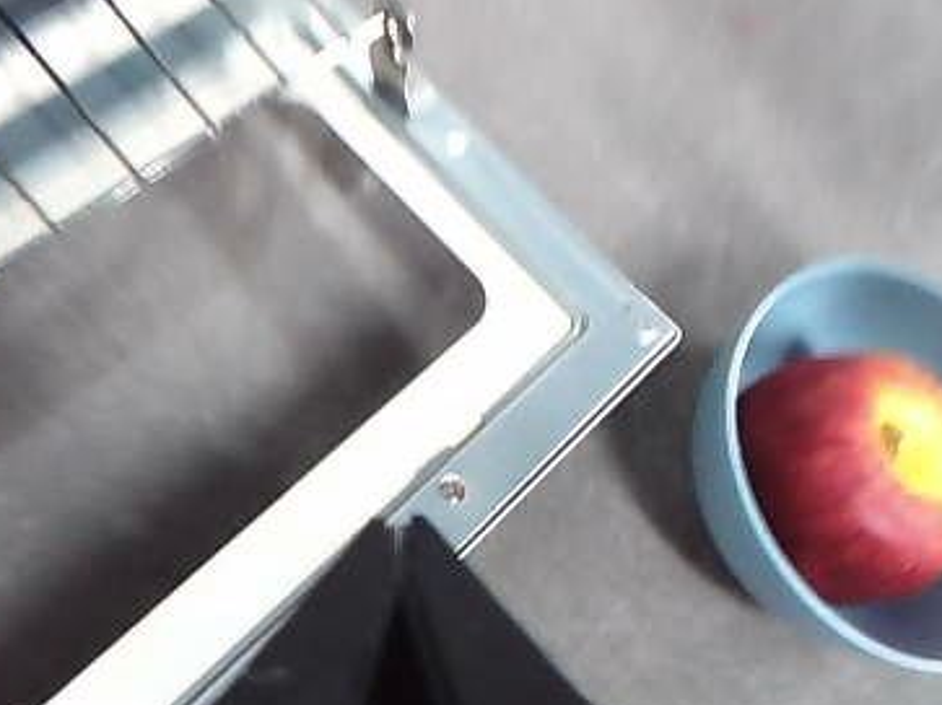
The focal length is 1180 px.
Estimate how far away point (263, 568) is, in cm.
29.3
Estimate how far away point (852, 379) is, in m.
0.345
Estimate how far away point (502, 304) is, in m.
0.351
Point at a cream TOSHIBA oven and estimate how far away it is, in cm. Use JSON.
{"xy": [37, 257], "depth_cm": 34.6}
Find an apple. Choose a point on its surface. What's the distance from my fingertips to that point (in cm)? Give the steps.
Where the fingertips would meet: at (411, 548), depth: about 12.3 cm
Apple: at (862, 447), depth: about 33.4 cm
Forward = object depth - fingertip depth = 33.4 - 12.3 = 21.1 cm
Right of the fingertips: about 12.9 cm
Down from the fingertips: about 2.2 cm
Distance = sqrt(forward^2 + right^2 + down^2) = sqrt(21.1^2 + 12.9^2 + 2.2^2) = 24.8 cm
